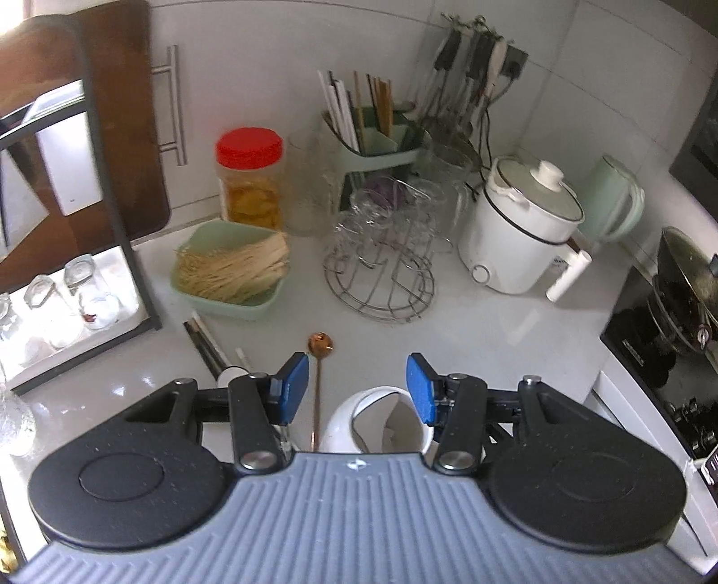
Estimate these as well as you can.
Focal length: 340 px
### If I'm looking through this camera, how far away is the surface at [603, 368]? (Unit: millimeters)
486 millimeters

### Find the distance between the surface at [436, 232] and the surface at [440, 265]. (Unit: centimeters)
8.2 centimeters

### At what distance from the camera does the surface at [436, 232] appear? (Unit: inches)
19.7 inches

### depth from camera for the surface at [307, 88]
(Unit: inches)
17.8 inches

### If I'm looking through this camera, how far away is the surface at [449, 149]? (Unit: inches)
21.1 inches

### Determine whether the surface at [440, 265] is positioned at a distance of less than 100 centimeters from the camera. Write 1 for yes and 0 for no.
1

